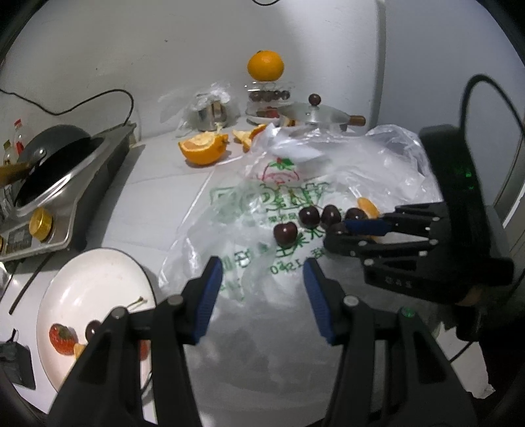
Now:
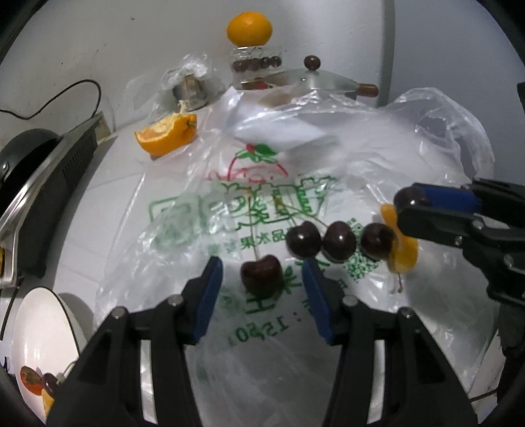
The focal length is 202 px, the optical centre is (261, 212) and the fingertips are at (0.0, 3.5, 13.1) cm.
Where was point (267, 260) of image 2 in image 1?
[290, 224]
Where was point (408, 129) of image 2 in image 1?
[377, 150]
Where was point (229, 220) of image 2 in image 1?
[261, 206]
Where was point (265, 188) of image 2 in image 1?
[282, 188]
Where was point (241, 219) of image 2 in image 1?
[268, 206]
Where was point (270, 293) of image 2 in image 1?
[290, 246]
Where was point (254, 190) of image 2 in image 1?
[275, 189]
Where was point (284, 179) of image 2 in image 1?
[296, 182]
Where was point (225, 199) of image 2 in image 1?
[258, 193]
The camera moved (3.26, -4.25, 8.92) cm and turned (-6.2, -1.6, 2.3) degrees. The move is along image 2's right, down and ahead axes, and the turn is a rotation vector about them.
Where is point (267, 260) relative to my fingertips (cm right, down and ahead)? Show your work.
Match in image 1: (290, 224)
Lens distortion: small
With the camera's turn undone = (290, 224) rotated by (6.2, 1.6, -2.3) degrees = (296, 201)
Disparity in y = 201 − 260 = -59 px
Pixels from centre = 201 − 212 = -11 px
Depth = (focal length × move down − pixels from centre × move ahead) / disparity = (202 × (-4.25) − (-11) × 8.92) / (-59) = (-858.5 − (-98.12)) / (-59) = -760.38 / (-59) = 12.9 cm
Right of the camera = (x − centre x) × depth / focal length = (267 − 261) × 12.9 / 202 = 0.4 cm
Down from the camera = (y − centre y) × depth / focal length = (260 − 212) × 12.9 / 202 = 3.1 cm
From the fingertips = (right, down, depth) − fingertips = (0.4, 3.1, 12.9) − (0.0, 3.5, 13.1) = (0.4, -0.4, -0.2) cm
Between the fingers? yes
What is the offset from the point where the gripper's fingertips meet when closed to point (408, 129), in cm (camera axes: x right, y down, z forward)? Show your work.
Match in image 1: (377, 150)
Lens distortion: too large to triangulate
Depth by eye ≈ 12.1 cm
Right of the camera ≈ 11.9 cm
Down from the camera ≈ -6.7 cm
From the fingertips = (right, down, depth) − fingertips = (11.9, -6.7, 12.1) − (0.0, 3.5, 13.1) = (11.9, -10.2, -1.0) cm
Between the fingers? no
